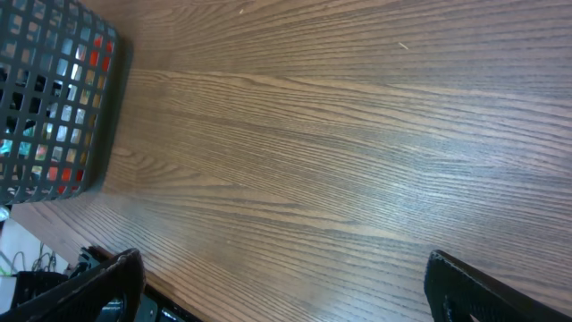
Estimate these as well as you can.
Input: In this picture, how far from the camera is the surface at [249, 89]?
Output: 44 cm.
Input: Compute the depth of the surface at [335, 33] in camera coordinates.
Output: 38 cm.
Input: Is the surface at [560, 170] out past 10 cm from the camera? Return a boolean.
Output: True
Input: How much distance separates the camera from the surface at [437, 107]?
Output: 31 cm.
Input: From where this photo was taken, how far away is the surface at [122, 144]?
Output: 57 cm.
